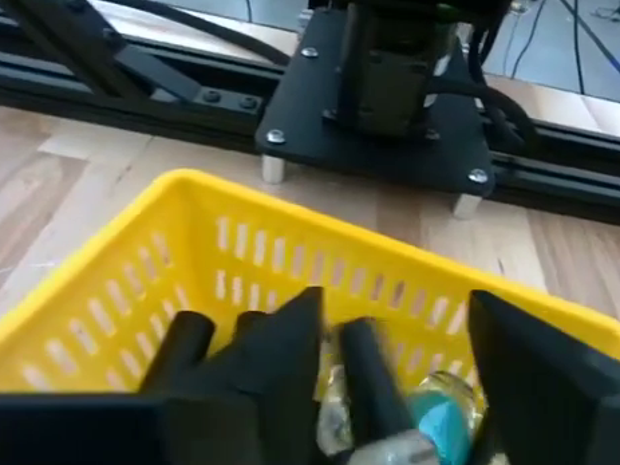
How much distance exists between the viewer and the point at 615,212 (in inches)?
9.37

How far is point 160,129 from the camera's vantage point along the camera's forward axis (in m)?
0.252

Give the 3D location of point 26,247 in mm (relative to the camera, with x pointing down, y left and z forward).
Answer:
(6, 117, 193)

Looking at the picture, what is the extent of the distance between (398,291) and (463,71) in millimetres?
176

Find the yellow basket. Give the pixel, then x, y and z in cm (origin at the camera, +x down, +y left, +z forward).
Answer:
(182, 244), at (0.4, 4.3, 15.3)

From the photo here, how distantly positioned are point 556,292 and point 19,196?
258mm

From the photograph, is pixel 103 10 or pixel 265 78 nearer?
pixel 265 78

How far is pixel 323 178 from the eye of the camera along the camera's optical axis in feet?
0.796

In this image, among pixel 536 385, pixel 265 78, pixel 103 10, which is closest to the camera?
pixel 536 385

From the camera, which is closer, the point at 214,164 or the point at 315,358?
the point at 315,358

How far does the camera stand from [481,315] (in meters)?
0.091

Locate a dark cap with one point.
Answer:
[366,377]

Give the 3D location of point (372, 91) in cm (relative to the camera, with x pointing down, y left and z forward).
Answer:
(-7.0, -3.2, 21.4)

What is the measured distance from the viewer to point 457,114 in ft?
0.842

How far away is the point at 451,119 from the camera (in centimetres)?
25.2

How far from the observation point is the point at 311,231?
140 mm

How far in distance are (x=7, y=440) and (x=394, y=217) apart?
0.664 feet

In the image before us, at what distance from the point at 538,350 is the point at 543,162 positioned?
21.9 cm

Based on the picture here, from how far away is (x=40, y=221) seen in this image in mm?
204
